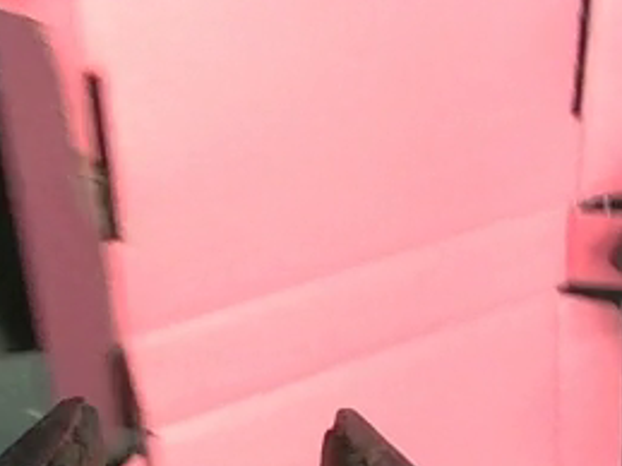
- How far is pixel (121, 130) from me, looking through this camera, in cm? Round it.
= 20
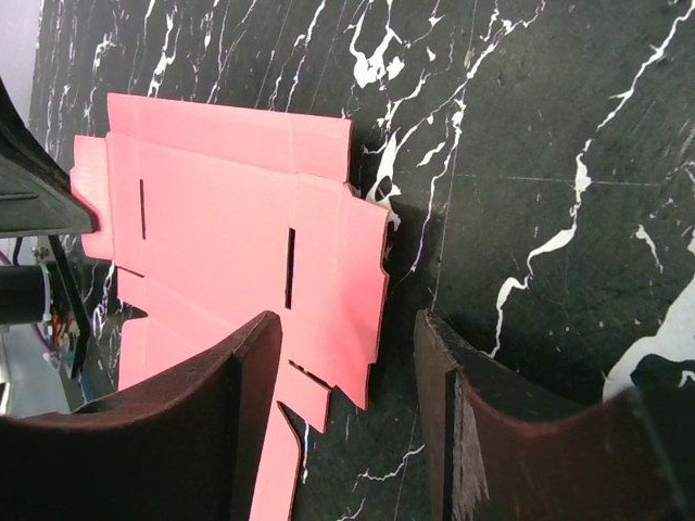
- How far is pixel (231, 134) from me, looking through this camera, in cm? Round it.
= 20
